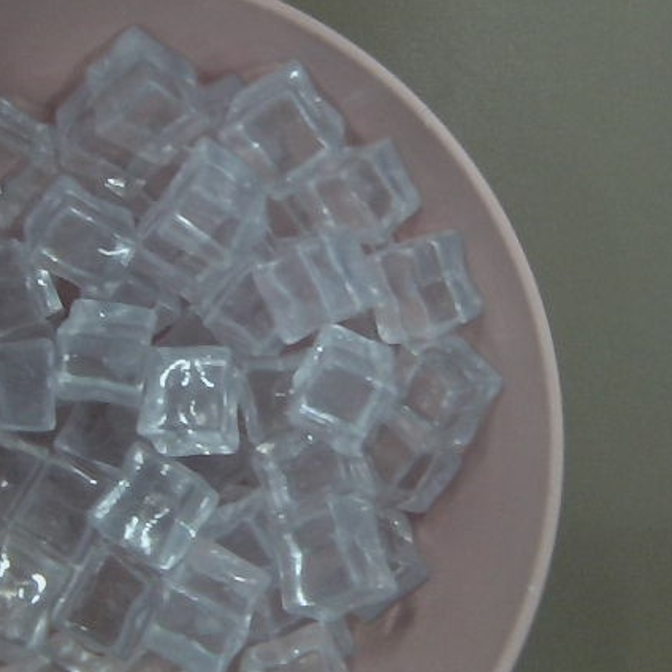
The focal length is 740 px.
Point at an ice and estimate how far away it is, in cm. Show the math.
Position in the image: (0, 381)
Edge pixels: (1, 343), (3, 430)
Apparent span = √((3 − 1)² + (430 − 343)²) = 87 px
Actual span ≈ 2.2 cm
Distance from the camera = focal length × actual span / apparent span = 740 × 2.2 / 87 = 18.7 cm
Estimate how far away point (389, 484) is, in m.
0.203
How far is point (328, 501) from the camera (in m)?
0.197
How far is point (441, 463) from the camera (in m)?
0.200
